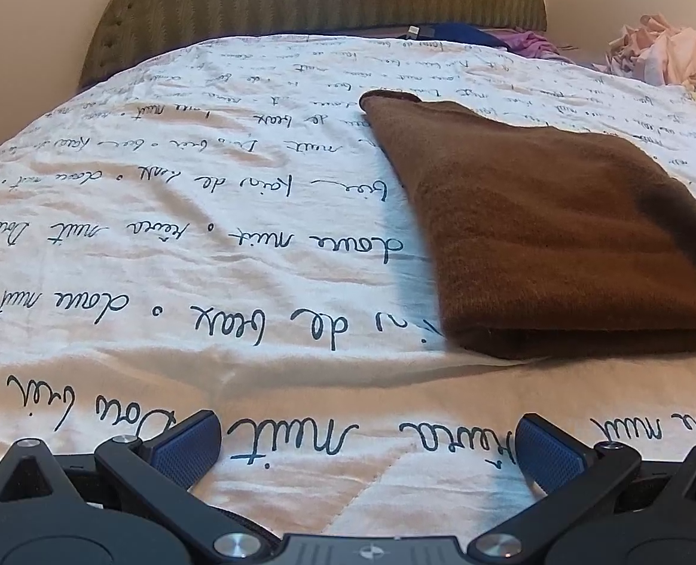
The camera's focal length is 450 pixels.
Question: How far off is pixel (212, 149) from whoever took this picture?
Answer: Depth: 33.9 centimeters.

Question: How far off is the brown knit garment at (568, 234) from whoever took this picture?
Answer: Depth: 19.8 centimeters.

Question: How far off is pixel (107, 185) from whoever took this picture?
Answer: Depth: 28.9 centimeters.

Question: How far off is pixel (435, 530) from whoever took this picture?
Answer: Depth: 11.6 centimeters.

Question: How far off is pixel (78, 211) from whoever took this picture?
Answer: Depth: 26.2 centimeters.

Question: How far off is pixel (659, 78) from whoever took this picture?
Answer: Depth: 75.2 centimeters.

